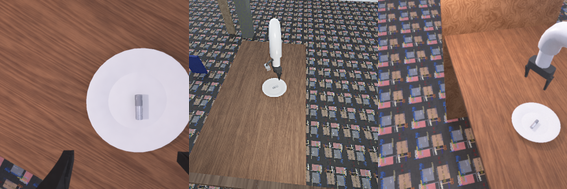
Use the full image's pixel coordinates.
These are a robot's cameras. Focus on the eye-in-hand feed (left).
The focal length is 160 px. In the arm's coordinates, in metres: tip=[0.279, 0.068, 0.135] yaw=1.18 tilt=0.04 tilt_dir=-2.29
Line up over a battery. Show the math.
Battery: at (138, 107)
Going straight down, the gripper lands at: (108, 101)
Gap right in the image ~ 0.059 m
Gap up in the image ~ -0.007 m
Image right, in the arm's axes = (cos(yaw), sin(yaw)) = (cos(1.18), sin(1.18)) = (0.381, 0.925)
Image up, in the arm's axes = (-sin(yaw), cos(yaw)) = (-0.925, 0.381)
Move = gap right * image right + gap up * image up = 0.059 * (0.381, 0.925) + (-0.007) * (-0.925, 0.381) = (0.029, 0.052) m
New position = tip + move = (0.279, 0.068) + (0.029, 0.052) = (0.308, 0.120) m
Distance to move = sqrt(0.029**2 + 0.052**2) = 0.060 m
Already lined up (within 0.02 m)? 0.060 >= 0.02, so no
